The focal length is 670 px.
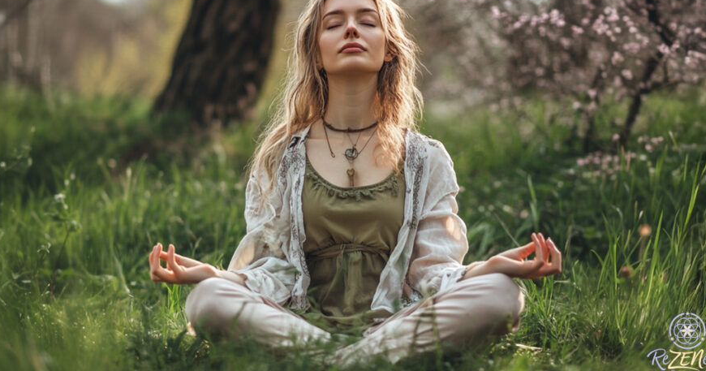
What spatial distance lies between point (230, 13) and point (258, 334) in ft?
13.5

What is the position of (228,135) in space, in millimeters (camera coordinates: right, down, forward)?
(-1062, -429, 5656)

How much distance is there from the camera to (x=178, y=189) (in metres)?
4.29

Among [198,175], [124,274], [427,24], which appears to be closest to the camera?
[124,274]

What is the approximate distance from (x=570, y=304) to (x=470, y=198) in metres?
1.36

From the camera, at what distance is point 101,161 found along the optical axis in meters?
4.31

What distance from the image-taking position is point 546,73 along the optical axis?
4.76 metres

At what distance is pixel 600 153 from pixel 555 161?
1.14ft

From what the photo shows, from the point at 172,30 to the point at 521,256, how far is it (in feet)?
35.6

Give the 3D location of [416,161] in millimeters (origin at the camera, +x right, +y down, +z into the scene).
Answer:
(262, -100, 2742)

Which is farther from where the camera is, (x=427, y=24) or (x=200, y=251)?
(x=427, y=24)

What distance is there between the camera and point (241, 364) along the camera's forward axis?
1.97 m

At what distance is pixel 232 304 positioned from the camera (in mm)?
2220

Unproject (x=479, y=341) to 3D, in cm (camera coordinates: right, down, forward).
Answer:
(41, 51, 220)

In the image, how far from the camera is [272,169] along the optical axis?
2815mm

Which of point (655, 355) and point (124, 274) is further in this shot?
point (124, 274)

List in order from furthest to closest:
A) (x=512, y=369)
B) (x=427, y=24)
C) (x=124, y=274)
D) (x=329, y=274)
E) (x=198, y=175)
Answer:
(x=427, y=24)
(x=198, y=175)
(x=124, y=274)
(x=329, y=274)
(x=512, y=369)

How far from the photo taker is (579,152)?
4.37 m

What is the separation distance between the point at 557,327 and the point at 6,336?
78.7 inches

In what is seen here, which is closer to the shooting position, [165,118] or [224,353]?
[224,353]

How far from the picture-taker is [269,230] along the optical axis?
2692 mm

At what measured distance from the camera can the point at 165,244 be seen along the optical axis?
3698 mm

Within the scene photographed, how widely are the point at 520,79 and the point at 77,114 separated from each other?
389 centimetres
